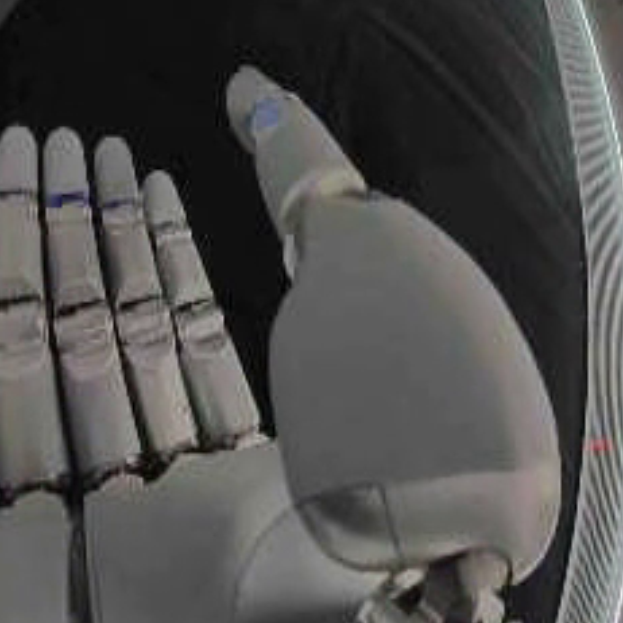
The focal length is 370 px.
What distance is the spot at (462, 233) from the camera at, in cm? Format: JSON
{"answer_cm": 94.3}
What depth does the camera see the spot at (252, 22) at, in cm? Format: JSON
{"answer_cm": 67.7}
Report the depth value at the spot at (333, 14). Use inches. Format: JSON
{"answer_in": 31.2}
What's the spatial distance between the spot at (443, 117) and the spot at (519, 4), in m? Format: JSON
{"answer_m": 1.208}
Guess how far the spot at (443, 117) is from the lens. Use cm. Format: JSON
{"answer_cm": 96.2}
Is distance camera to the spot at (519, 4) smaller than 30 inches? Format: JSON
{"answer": false}
